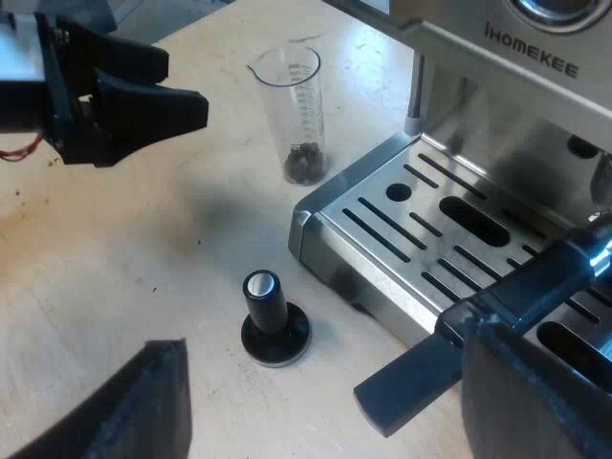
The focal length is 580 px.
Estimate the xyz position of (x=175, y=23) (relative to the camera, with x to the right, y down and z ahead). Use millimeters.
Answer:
(-520, -812, 2200)

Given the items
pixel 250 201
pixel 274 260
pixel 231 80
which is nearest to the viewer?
pixel 274 260

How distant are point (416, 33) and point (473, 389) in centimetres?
17.8

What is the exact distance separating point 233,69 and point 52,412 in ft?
1.298

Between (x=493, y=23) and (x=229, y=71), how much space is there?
469 millimetres

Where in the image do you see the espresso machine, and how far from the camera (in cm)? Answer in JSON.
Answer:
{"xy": [459, 48], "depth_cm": 23.2}

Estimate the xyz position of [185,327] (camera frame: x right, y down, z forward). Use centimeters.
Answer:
(-9.9, 6.6, 44.6)

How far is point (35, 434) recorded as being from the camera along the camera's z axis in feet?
1.329

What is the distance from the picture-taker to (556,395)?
84mm

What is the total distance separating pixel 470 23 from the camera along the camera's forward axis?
8.67 inches

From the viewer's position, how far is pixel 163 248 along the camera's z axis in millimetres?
497

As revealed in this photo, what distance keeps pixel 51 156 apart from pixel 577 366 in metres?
0.504

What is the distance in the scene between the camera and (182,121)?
1.211ft

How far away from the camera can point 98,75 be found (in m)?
0.323

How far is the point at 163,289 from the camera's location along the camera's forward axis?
47.1 cm

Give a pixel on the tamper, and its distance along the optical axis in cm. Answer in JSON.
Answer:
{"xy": [274, 320], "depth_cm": 39.9}

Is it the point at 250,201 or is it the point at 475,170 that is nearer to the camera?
the point at 475,170

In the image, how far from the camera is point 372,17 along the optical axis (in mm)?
262

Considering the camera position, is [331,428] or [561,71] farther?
[331,428]
